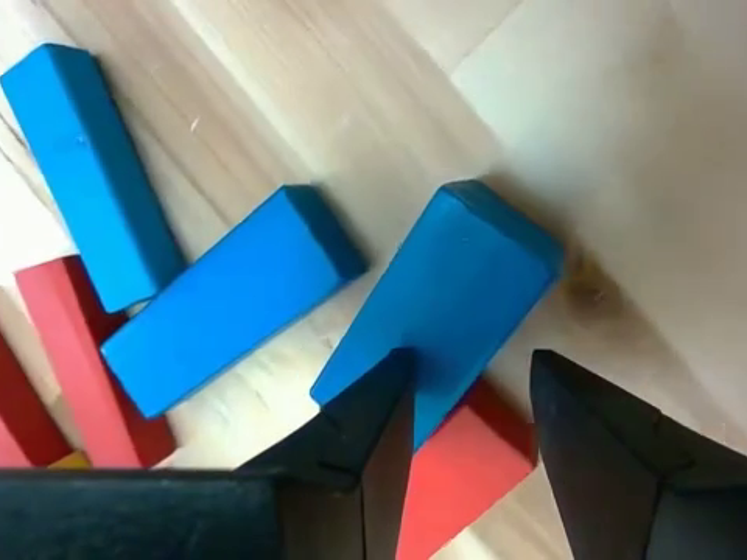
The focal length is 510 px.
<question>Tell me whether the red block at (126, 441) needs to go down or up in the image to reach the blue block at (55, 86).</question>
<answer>up</answer>
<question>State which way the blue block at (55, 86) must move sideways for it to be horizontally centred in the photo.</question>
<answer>right</answer>
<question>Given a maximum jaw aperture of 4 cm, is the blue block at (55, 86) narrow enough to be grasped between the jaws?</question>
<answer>yes</answer>
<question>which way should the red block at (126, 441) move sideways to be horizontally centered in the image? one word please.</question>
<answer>right</answer>
